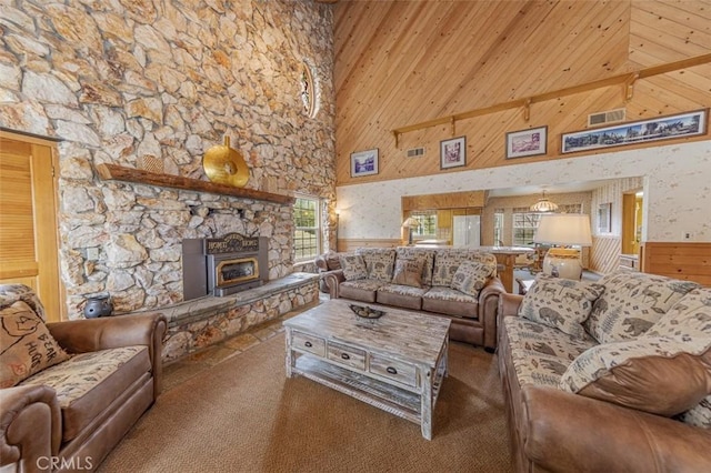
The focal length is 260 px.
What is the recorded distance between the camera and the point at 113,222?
239 cm

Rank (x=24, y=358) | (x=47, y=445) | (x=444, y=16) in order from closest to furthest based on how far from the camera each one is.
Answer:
(x=47, y=445) < (x=24, y=358) < (x=444, y=16)

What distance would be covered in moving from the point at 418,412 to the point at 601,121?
4.96m

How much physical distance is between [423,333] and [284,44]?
4.97 metres

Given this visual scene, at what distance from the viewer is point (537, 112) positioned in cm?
432

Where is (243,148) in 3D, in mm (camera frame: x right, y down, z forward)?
(-1598, -1264, 3666)

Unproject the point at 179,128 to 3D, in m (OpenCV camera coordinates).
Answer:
(-2.00, -1.23, 2.91)

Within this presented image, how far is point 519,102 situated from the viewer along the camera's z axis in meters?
4.40

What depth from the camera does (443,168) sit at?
5.09 metres

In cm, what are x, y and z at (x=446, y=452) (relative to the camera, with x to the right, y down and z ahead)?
(52, 124, 147)

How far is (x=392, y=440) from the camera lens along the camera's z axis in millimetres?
1555

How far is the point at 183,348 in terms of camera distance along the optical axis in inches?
102

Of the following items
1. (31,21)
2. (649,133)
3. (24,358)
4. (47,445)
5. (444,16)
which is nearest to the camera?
(47,445)

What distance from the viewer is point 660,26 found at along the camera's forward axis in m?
3.53

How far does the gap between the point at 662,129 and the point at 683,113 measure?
9.7 inches

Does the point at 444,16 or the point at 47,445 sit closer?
the point at 47,445

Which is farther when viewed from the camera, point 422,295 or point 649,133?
point 649,133

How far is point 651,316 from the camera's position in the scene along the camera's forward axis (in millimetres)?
1492

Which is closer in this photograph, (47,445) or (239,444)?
(47,445)

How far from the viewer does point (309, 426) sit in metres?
1.66

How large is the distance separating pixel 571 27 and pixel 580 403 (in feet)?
18.2

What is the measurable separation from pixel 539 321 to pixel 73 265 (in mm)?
3924

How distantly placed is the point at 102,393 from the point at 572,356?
8.76 ft
